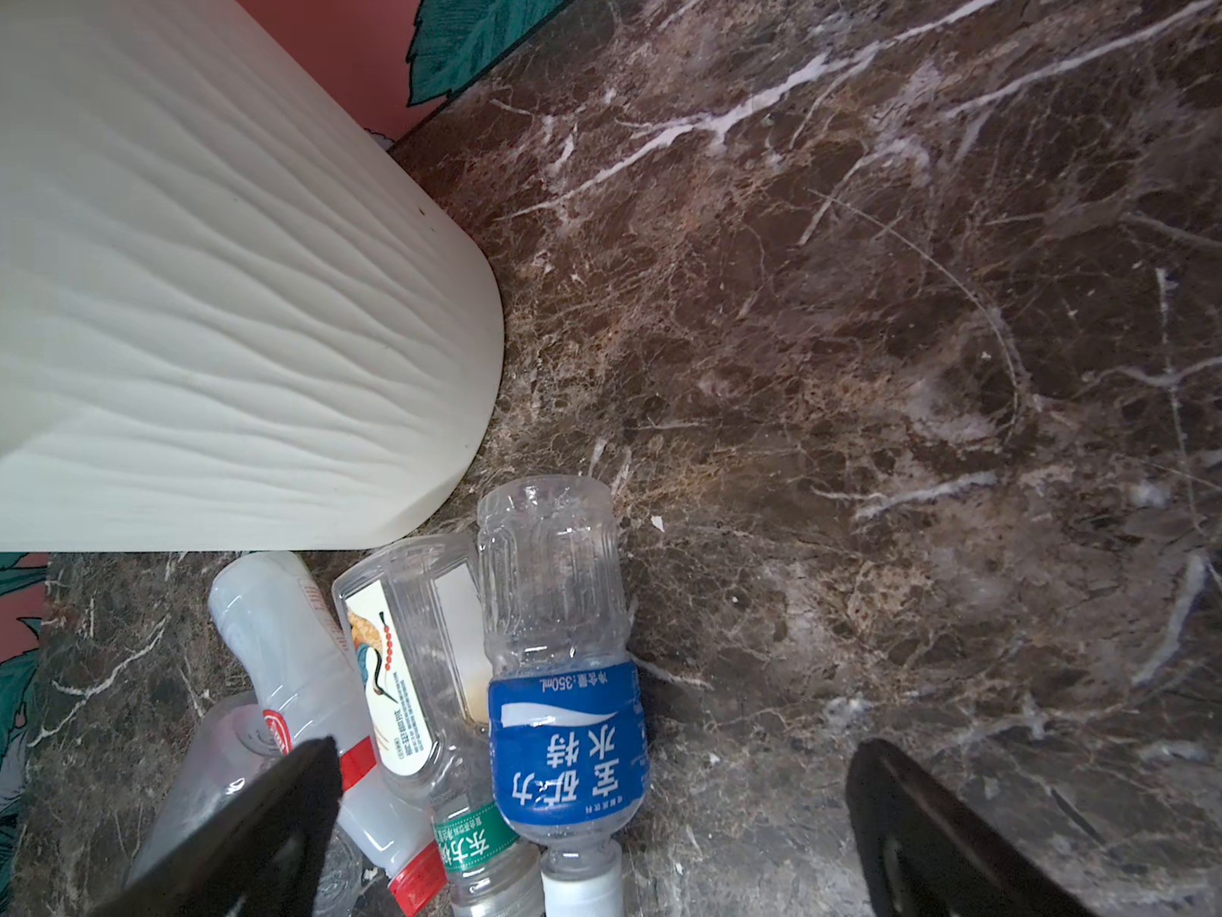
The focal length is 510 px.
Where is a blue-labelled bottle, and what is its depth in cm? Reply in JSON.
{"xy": [568, 733], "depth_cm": 18.5}
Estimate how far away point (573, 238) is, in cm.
29.9
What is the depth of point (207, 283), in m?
0.167
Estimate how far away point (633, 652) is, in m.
0.241
